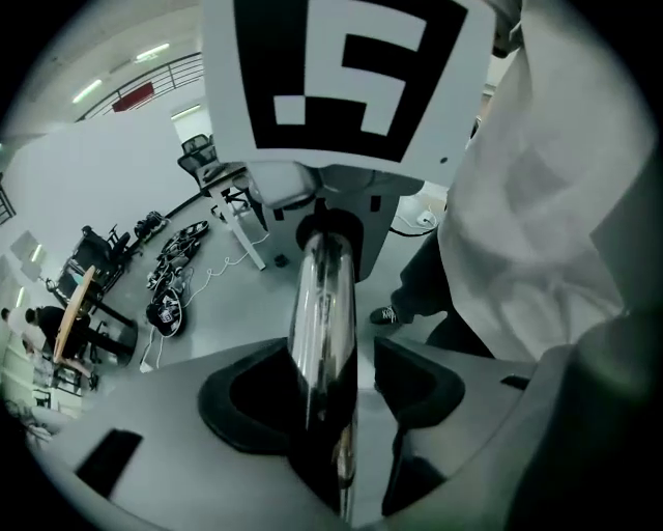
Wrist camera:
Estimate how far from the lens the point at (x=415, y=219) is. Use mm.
Around 1427 mm.

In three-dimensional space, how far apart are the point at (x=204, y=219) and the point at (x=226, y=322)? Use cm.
It comes to 197.9 cm.

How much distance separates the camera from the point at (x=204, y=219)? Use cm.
205.3 cm, roughly.

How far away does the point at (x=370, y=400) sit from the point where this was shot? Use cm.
Around 61.3 cm.

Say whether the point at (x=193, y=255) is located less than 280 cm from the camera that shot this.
yes

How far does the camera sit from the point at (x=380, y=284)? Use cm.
Looks like 102.7 cm.

